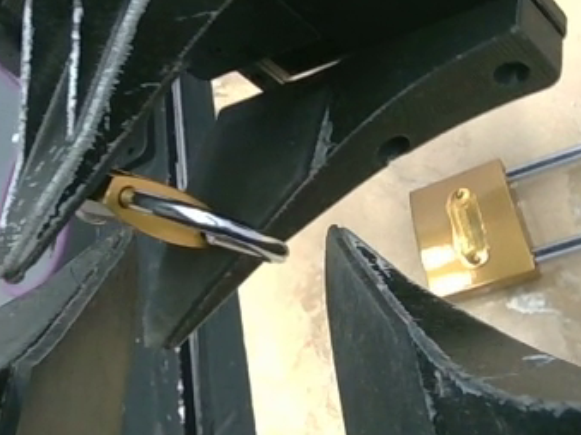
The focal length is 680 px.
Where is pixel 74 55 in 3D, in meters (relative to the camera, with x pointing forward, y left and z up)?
(0.149, 0.049, 0.037)

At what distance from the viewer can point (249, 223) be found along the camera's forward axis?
166 mm

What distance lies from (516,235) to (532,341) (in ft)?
0.141

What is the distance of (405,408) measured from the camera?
0.264ft

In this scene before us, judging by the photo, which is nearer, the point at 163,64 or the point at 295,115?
the point at 163,64

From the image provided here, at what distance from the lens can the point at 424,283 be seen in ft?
1.049

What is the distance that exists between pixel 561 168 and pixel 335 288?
21.2cm

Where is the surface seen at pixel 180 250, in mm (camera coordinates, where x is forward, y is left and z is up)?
(178, 29, -9)

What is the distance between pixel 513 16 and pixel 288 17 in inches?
2.16

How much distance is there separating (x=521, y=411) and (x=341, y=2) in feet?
0.424

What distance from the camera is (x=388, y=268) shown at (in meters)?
0.117

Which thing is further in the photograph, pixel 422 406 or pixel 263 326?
pixel 263 326

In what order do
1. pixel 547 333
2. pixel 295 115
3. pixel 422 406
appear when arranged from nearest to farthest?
1. pixel 422 406
2. pixel 295 115
3. pixel 547 333

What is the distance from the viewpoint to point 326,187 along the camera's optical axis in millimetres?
165

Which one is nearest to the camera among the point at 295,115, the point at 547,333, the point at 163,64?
the point at 163,64

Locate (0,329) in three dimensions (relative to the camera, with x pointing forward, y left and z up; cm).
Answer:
(8.5, 3.7, -1.4)

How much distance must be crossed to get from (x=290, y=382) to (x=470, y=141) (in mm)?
148

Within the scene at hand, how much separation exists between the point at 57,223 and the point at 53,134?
2.5cm

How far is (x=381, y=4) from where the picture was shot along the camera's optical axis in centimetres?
15.8

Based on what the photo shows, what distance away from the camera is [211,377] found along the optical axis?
363 mm

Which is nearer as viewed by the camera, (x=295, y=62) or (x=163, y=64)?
(x=163, y=64)

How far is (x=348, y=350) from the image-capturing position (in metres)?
0.117

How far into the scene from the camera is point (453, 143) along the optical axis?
0.345 meters
